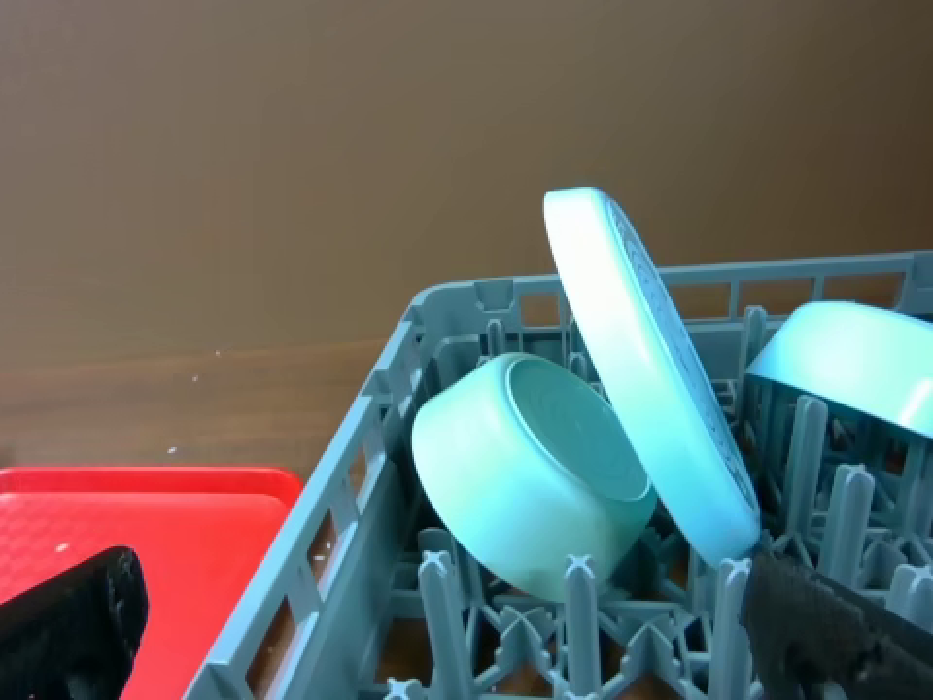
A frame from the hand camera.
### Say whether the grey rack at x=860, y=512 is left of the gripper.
no

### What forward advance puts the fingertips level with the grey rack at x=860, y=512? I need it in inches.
4.9 in forward.

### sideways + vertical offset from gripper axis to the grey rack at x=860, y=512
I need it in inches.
6.3 in right, 3.5 in down.

